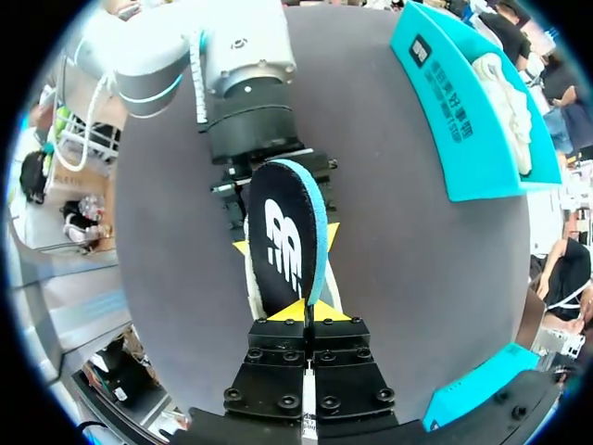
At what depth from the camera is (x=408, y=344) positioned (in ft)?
0.82

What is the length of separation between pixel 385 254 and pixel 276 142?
20.9 centimetres

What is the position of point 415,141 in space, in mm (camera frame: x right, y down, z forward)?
(166, -136, 253)

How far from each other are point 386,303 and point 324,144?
0.24 m

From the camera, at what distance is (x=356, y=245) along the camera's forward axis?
0.25 metres

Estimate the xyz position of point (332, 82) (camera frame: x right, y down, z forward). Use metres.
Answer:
(0.036, -0.238, 0.255)

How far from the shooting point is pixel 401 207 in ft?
0.83

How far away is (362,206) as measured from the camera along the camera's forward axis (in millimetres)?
253

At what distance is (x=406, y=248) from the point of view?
25.2 centimetres

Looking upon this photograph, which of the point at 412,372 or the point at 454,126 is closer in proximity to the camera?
the point at 454,126

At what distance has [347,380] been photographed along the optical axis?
0.05 metres

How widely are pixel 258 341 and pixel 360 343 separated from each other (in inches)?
1.80

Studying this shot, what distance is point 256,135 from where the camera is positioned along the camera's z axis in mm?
104

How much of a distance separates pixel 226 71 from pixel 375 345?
38.8 centimetres

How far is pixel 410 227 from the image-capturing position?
253mm
